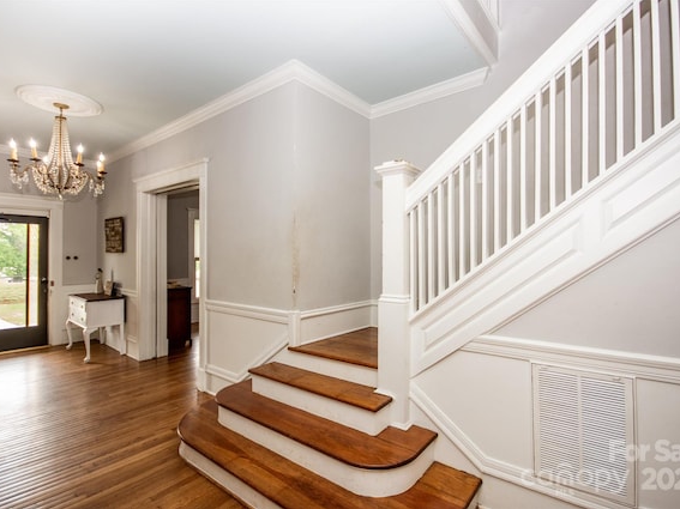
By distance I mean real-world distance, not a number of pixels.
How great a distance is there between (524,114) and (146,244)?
434cm

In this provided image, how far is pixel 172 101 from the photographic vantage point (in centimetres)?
326

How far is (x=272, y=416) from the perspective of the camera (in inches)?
86.8

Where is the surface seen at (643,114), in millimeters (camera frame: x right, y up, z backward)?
(1888, 872, -2046)

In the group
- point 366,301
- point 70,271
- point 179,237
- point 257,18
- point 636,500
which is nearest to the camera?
point 636,500

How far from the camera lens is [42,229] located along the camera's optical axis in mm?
5121

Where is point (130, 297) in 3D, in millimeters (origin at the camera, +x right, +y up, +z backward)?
(-2813, -580, -4616)

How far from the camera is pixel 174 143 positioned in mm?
3844

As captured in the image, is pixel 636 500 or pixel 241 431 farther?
pixel 241 431

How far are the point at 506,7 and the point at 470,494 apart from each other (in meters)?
3.35

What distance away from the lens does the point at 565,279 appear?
158 cm

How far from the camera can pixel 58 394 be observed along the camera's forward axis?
3.38m

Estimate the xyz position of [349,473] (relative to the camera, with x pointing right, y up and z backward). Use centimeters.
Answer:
(5, -114, -176)

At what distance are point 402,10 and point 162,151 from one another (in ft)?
10.4

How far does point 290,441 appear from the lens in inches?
79.3

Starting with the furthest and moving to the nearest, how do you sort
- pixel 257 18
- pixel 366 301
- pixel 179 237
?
1. pixel 179 237
2. pixel 366 301
3. pixel 257 18

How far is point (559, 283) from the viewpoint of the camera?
1.59m

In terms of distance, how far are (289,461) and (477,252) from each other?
1986 mm

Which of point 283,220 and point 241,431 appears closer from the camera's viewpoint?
point 241,431

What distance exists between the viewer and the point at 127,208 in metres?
4.70

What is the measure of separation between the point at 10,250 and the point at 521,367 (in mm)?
6421

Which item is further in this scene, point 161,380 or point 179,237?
point 179,237

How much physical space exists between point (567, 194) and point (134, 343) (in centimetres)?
494
